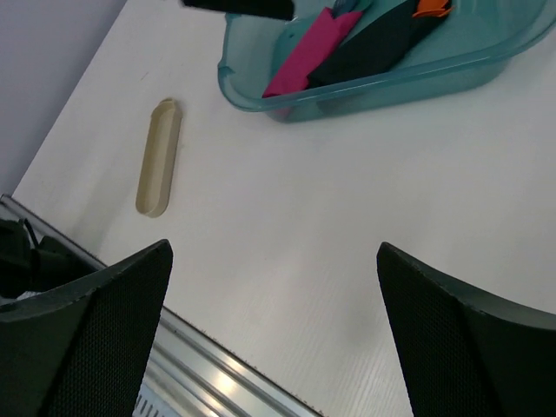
**Give me the depth of the spot at [496, 126]. I need it in cm. A rough figure will do. Just the number.**
35

**please estimate depth for the spot at [130, 381]
I need it in cm. A rough figure will do. Just the number.**
11

**Less than 200 centimetres between the lens and the spot at [66, 160]?**
yes

**The spot at [200, 276] is it farther from camera than the spot at [154, 96]?**
no

**Say the depth of the spot at [310, 101]. I need it in cm. A rough figure will do. Just the number.**
37

**Depth reading at the spot at [390, 18]? I need it in cm. A rough figure will do. Just the number.**
42

